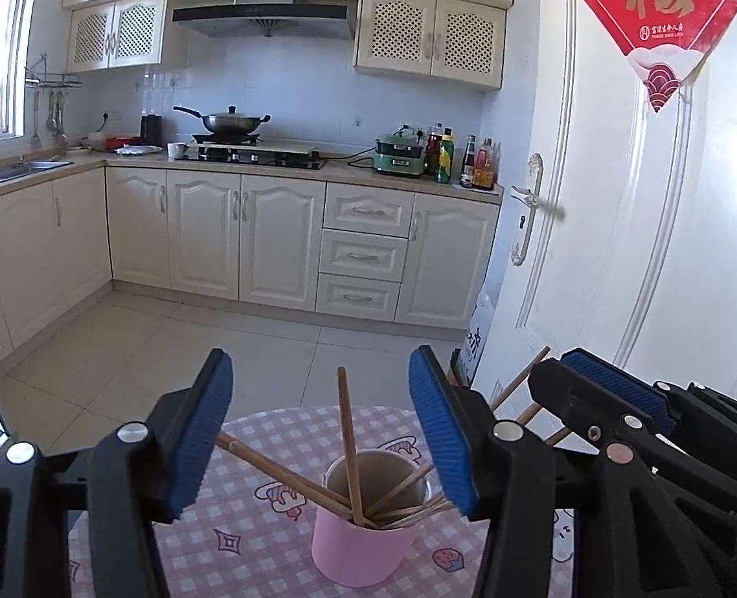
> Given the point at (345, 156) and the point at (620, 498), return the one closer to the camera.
the point at (620, 498)
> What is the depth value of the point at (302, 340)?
approximately 189 cm
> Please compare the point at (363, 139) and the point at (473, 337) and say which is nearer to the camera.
the point at (473, 337)
